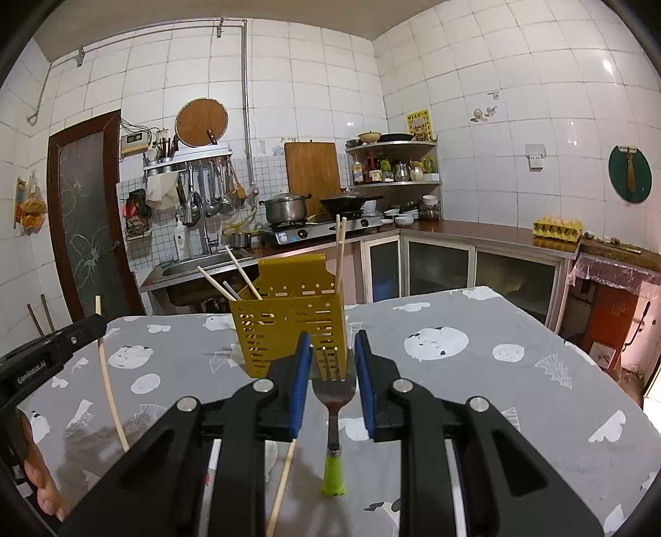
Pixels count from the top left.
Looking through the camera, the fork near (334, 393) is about 11cm away.
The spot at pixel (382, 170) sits 191cm from the camera.
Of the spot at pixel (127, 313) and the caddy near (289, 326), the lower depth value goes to the caddy near (289, 326).
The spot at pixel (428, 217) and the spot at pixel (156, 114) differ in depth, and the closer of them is the spot at pixel (156, 114).
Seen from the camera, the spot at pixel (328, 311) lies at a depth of 32cm.
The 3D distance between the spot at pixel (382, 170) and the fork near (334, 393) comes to 204cm.
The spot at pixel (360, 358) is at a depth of 10cm.
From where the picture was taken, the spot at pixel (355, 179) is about 200cm away.
